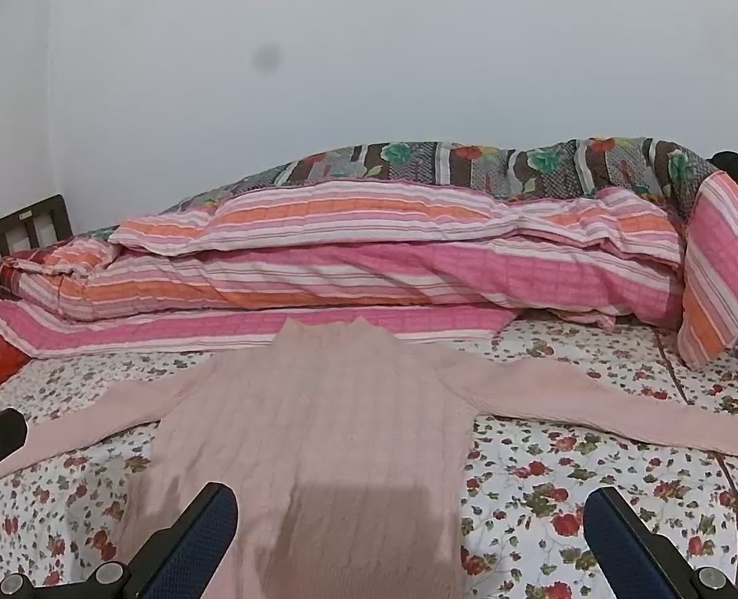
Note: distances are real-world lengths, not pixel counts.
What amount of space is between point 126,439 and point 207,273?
34.3 centimetres

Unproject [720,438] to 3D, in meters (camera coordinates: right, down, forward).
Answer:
(0.401, 0.141, 0.315)

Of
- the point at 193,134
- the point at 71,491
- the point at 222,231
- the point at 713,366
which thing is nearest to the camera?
the point at 71,491

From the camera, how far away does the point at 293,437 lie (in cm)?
41.2

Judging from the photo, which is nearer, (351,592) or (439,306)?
(351,592)

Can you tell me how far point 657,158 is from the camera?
55.3 cm

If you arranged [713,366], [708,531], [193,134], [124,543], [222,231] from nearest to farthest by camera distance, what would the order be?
[708,531] → [124,543] → [713,366] → [222,231] → [193,134]

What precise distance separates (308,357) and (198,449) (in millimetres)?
215

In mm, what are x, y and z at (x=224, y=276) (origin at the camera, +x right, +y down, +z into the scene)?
(-256, -47, 692)

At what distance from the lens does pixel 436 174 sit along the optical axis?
722mm

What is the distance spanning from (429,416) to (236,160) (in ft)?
2.666

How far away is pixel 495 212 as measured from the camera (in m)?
0.669

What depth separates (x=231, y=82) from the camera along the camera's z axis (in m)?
0.869

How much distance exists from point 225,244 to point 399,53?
0.534 metres

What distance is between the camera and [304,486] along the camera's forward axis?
0.335m

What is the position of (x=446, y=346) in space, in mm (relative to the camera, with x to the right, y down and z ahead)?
(112, 67, 581)

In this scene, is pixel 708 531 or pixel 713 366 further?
pixel 713 366

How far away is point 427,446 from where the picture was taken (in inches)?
14.74

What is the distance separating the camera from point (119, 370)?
0.605 meters

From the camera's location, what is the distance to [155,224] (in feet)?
2.497

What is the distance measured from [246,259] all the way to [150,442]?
352 millimetres

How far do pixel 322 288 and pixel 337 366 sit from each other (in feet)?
0.560
